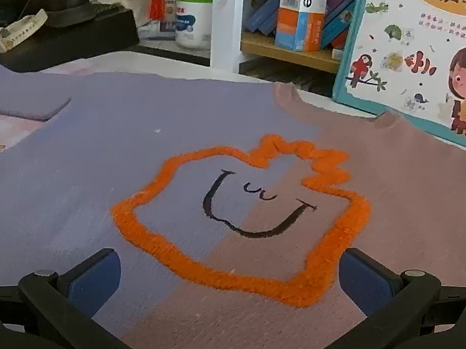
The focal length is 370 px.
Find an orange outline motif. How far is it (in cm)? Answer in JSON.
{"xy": [309, 284], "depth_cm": 17.1}
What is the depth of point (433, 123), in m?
0.377
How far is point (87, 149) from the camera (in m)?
0.279
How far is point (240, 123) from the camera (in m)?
0.340
